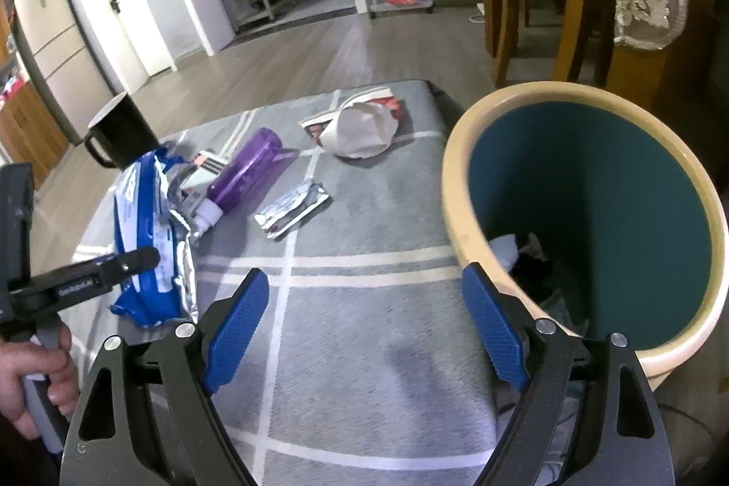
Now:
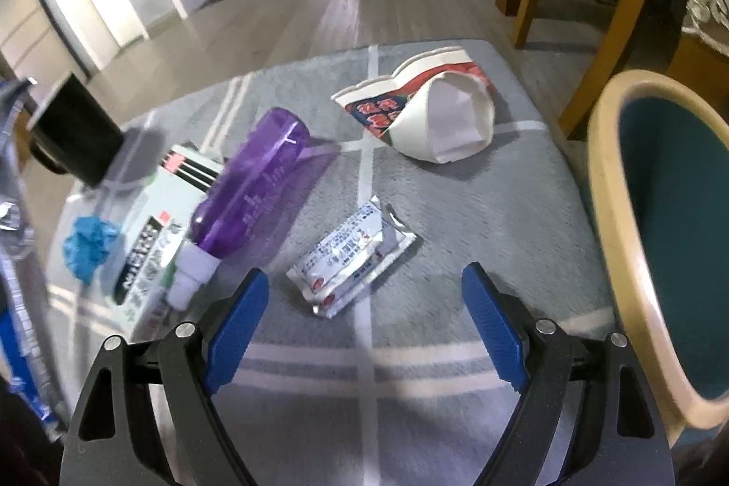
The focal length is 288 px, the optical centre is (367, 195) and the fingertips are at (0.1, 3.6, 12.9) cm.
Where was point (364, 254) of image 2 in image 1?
[297, 203]
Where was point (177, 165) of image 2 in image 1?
[202, 161]
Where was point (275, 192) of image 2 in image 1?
[260, 177]
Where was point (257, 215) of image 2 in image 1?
[247, 188]
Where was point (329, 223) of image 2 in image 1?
[285, 192]
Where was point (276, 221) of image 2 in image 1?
[258, 192]
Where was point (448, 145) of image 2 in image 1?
[356, 146]
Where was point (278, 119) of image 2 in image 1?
[263, 134]
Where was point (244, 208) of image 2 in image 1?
[240, 183]
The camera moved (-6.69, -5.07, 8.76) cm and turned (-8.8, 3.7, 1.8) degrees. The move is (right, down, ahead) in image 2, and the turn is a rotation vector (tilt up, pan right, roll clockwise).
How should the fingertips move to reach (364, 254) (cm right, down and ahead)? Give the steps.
In image 1: (297, 203)
Lens distortion: small
With the camera's turn undone = (297, 203) rotated by (8.8, -3.7, -1.8) degrees = (276, 161)
Disparity in y = 161 - 254 = -93 px
Pixels from centre = 161 - 195 = -34 px
Depth = (focal length * move down - pixels from centre * move ahead) / disparity = (288 * (-5.07) - (-34) * 8.76) / (-93) = (-1460.16 - (-297.84)) / (-93) = -1162.32 / (-93) = 12.5 cm
Right of the camera = (x - centre x) * depth / focal length = (364 - 367) * 12.5 / 288 = -0.1 cm
Down from the camera = (y - centre y) * depth / focal length = (254 - 195) * 12.5 / 288 = 2.6 cm
Offset = (right, down, depth) - fingertips = (-0.1, 2.6, 12.5) - (0.1, 3.6, 12.9) = (-0.2, -1.0, -0.4) cm
Between the fingers? maybe
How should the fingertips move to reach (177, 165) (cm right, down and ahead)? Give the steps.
In image 1: (202, 161)
Lens distortion: noticeable, but triangulation still works here
With the camera's turn undone = (202, 161) rotated by (8.8, -3.7, -1.8) degrees = (169, 119)
Disparity in y = 119 - 165 = -46 px
Pixels from centre = 119 - 195 = -76 px
Depth = (focal length * move down - pixels from centre * move ahead) / disparity = (288 * (-5.07) - (-76) * 8.76) / (-46) = (-1460.16 - (-665.76)) / (-46) = -794.4 / (-46) = 17.3 cm
Right of the camera ≈ -13.6 cm
Down from the camera ≈ -2.2 cm
Offset = (right, down, depth) - fingertips = (-13.6, -2.2, 17.3) - (0.1, 3.6, 12.9) = (-13.7, -5.8, 4.4) cm
Between the fingers? no
